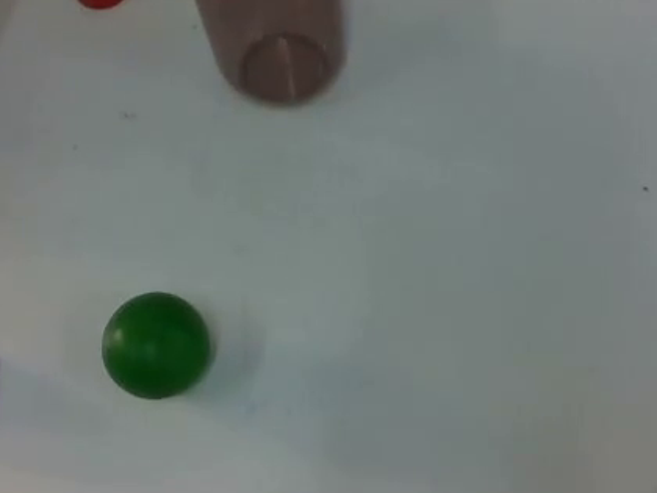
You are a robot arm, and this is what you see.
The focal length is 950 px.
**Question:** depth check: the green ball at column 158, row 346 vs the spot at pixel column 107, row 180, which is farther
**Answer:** the spot at pixel column 107, row 180

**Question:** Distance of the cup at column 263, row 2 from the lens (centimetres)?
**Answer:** 40.5 cm

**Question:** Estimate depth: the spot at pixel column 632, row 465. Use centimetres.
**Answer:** 38.0 cm

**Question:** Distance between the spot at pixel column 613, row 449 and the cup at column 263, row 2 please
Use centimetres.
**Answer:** 23.3 cm

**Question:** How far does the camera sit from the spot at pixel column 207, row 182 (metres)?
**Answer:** 0.461 m

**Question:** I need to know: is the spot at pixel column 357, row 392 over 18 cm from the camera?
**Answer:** yes

